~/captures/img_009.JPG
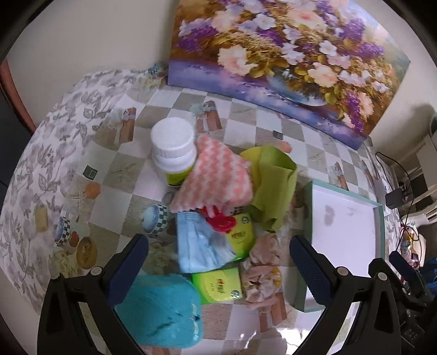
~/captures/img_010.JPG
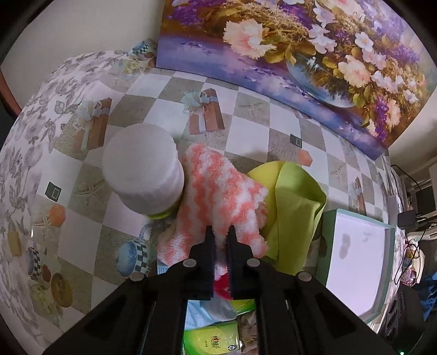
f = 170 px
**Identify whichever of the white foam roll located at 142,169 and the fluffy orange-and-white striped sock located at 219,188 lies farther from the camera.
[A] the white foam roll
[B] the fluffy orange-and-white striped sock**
[B]

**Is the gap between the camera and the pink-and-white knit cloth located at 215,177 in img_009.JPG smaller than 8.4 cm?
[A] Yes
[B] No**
[B]

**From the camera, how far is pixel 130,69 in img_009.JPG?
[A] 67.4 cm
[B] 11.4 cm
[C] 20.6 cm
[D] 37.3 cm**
[D]

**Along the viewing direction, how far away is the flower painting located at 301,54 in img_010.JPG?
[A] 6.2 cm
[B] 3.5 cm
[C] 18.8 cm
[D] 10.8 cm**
[C]

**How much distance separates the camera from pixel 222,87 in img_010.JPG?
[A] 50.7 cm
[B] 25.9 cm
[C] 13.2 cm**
[B]

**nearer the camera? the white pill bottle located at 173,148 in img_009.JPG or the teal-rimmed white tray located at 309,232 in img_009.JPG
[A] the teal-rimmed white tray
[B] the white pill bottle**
[B]

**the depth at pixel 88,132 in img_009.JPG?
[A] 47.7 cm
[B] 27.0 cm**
[B]

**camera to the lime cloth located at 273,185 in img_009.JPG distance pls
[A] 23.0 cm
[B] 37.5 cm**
[A]

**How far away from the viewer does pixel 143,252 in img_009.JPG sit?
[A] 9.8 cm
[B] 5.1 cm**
[A]

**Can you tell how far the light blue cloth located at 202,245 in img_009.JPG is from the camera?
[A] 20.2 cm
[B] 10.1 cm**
[A]

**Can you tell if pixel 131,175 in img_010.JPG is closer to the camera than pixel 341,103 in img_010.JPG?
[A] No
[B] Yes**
[B]

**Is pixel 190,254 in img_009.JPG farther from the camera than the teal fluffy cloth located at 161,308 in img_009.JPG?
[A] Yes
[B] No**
[A]

